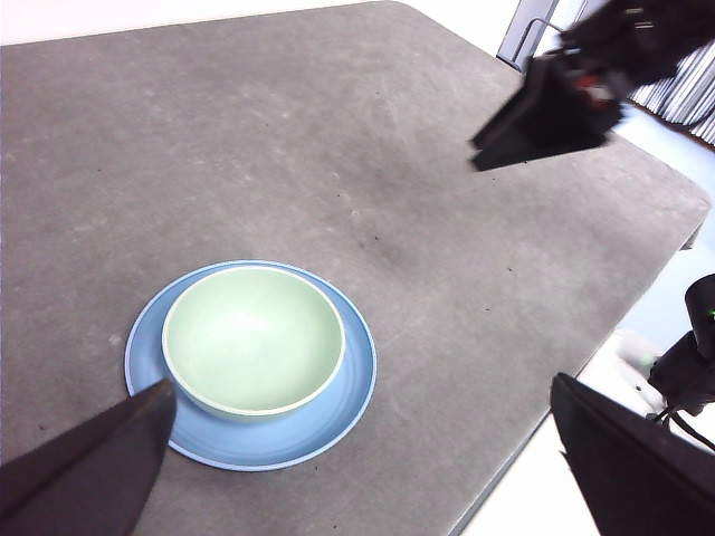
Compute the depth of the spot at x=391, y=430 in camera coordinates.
Around 42.8cm.

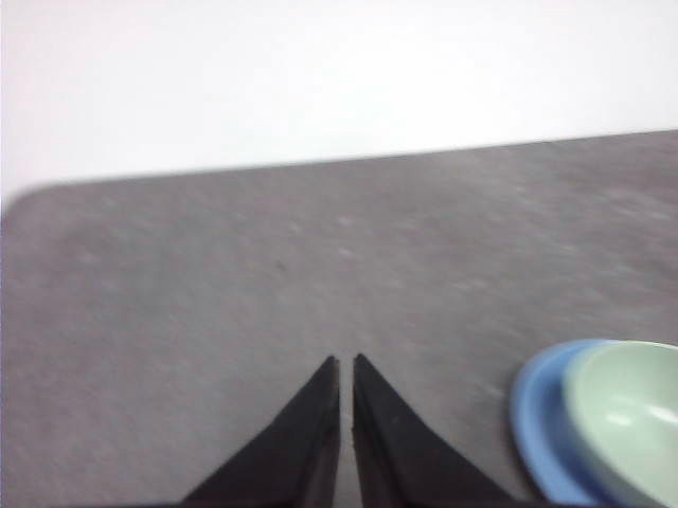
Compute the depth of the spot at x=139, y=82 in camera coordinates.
Around 64.9cm.

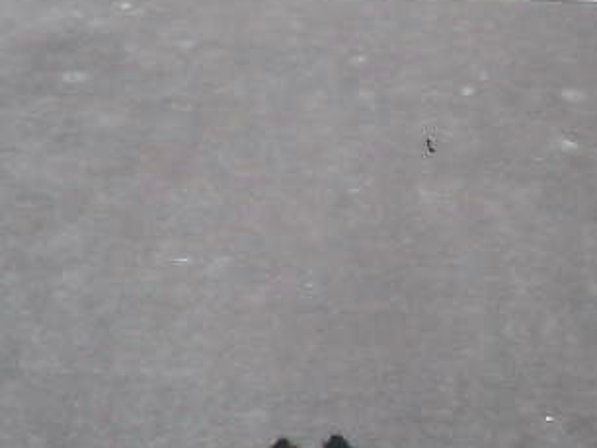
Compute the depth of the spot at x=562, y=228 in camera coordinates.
Around 40.7cm.

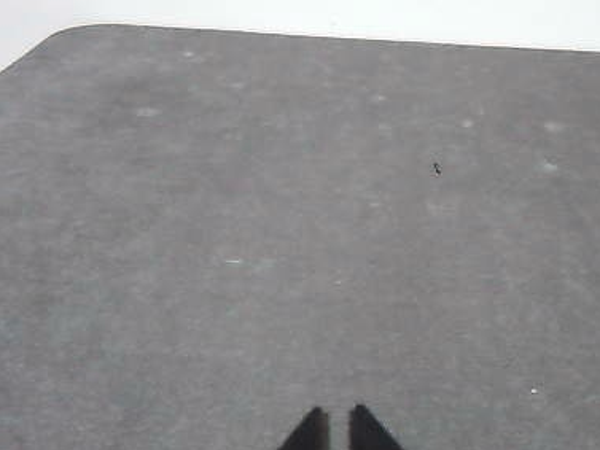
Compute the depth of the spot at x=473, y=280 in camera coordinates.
Around 36.3cm.

